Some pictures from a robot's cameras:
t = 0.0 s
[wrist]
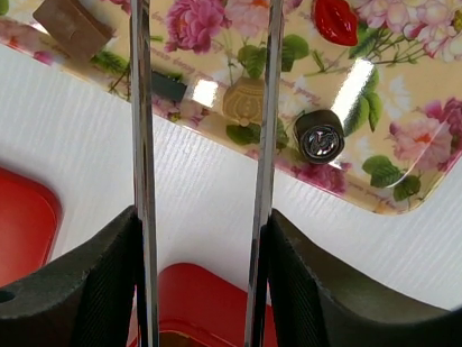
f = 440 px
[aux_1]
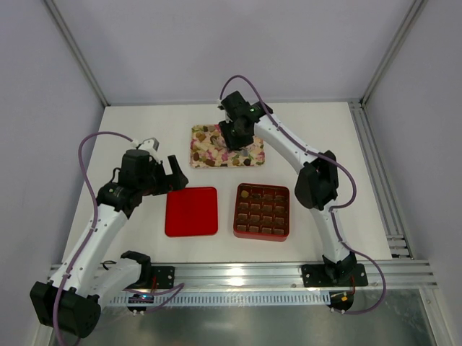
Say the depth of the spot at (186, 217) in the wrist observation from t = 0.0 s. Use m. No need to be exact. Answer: about 0.28 m
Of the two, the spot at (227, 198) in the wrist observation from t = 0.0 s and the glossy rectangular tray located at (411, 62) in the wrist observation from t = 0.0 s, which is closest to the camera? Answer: the glossy rectangular tray located at (411, 62) in the wrist observation from t = 0.0 s
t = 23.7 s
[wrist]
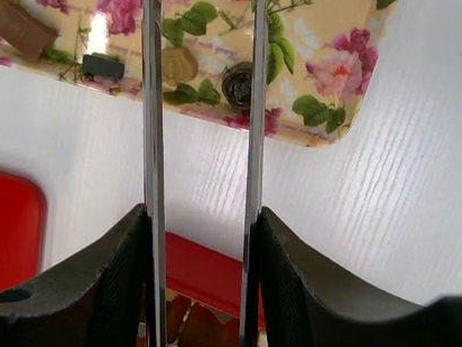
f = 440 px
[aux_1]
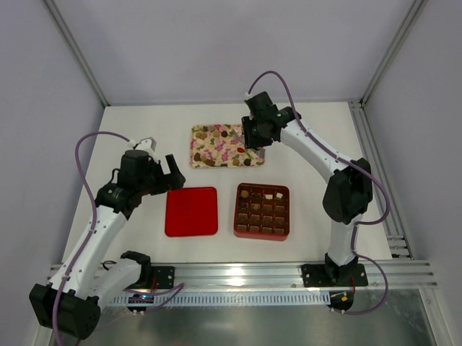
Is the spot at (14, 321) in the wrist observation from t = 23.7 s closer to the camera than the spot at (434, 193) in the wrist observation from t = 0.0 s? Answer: yep
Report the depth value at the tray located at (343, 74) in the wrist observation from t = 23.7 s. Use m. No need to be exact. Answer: about 0.27 m
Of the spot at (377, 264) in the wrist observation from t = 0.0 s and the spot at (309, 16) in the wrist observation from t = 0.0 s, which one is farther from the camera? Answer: the spot at (377, 264) in the wrist observation from t = 0.0 s
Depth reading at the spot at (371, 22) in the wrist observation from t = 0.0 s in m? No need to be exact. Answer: about 0.22 m
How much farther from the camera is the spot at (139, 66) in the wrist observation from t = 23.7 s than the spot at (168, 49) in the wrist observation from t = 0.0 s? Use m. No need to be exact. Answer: 0.05 m
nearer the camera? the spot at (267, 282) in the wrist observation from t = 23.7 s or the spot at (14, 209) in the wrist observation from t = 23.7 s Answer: the spot at (267, 282) in the wrist observation from t = 23.7 s
